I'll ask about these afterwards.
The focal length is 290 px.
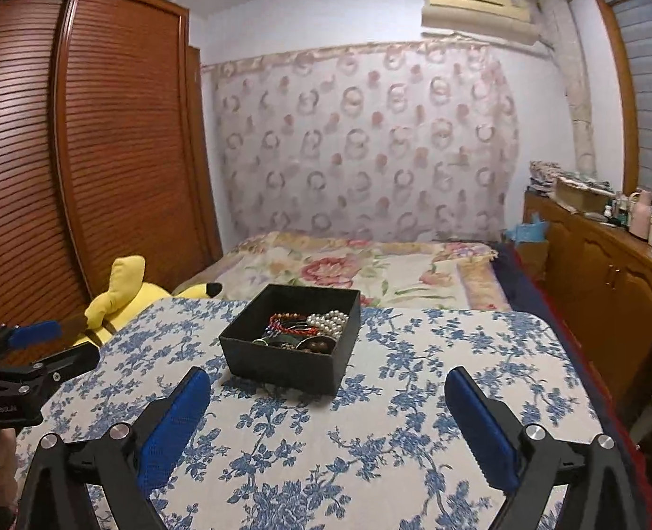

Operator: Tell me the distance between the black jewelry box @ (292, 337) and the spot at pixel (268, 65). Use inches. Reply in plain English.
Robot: Taking depth into account, the black jewelry box @ (292, 337) and the spot at pixel (268, 65) are 88.9 in apart.
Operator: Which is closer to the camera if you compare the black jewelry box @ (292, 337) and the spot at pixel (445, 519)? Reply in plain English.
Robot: Of the black jewelry box @ (292, 337) and the spot at pixel (445, 519), nearest the camera position is the spot at pixel (445, 519).
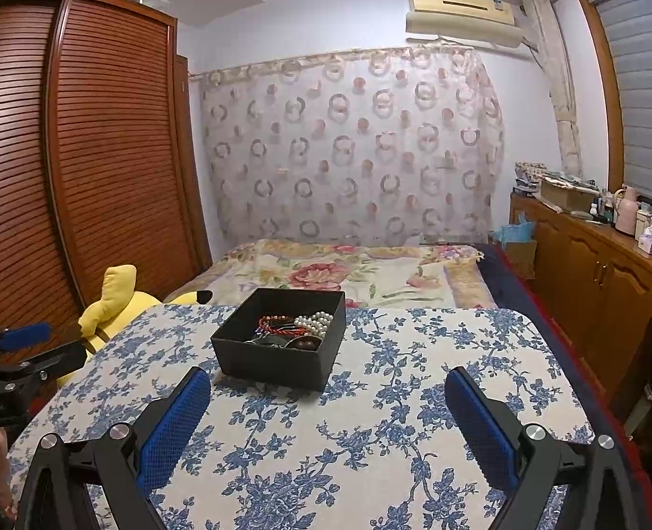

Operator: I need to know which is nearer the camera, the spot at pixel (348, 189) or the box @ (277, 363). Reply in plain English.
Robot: The nearer to the camera, of the spot at pixel (348, 189) and the box @ (277, 363), is the box @ (277, 363).
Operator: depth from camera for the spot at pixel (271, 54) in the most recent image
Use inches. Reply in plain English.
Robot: The range from the camera to the spot at pixel (271, 54) in the most recent image is 71.4 in.
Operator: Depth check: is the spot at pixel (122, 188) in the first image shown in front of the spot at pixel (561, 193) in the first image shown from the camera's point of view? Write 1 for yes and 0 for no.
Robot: 1
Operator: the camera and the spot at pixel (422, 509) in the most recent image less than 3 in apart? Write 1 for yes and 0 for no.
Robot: 0
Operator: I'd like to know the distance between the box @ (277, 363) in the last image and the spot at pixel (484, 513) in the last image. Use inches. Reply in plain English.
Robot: As the crow flies, the box @ (277, 363) in the last image to the spot at pixel (484, 513) in the last image is 9.5 in.
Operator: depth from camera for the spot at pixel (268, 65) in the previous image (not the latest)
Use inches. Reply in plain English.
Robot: Measured from the camera, the spot at pixel (268, 65) in the previous image (not the latest) is 72.5 in away.
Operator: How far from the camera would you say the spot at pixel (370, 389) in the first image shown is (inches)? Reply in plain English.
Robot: The estimated depth of the spot at pixel (370, 389) in the first image shown from the camera is 10.9 in.
